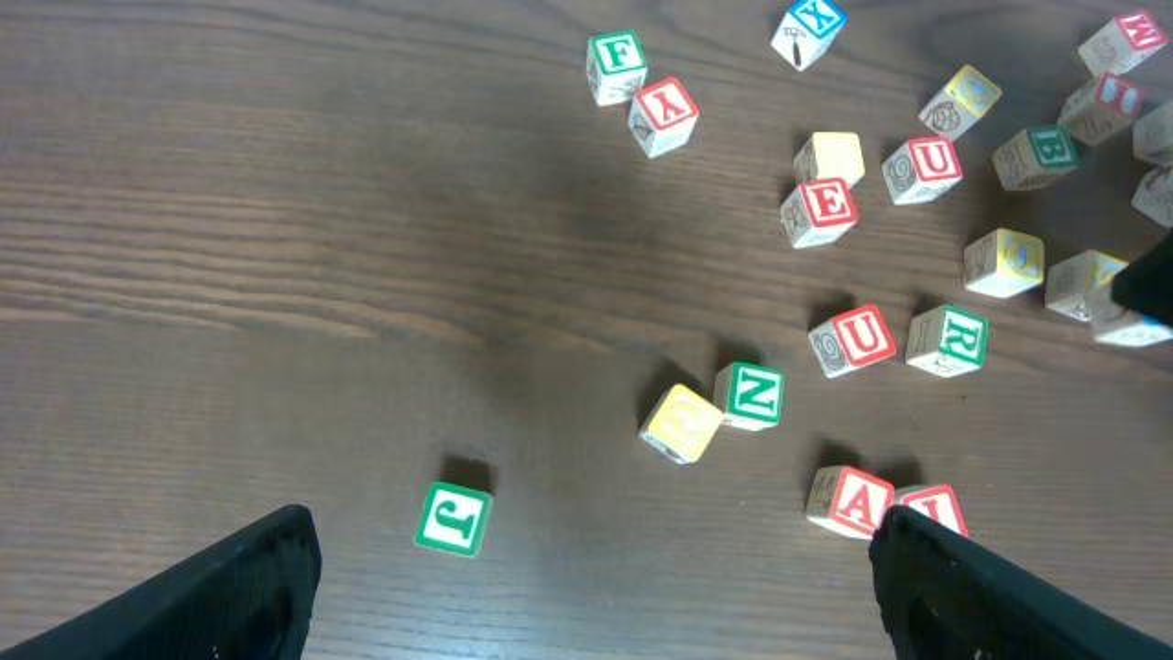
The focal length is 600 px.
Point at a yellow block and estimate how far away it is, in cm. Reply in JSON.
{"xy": [975, 92], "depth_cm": 38.2}
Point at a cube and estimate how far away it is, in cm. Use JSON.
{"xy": [1003, 255], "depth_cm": 35.1}
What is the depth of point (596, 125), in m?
0.385
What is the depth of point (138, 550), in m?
0.294
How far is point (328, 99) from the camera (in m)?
0.372
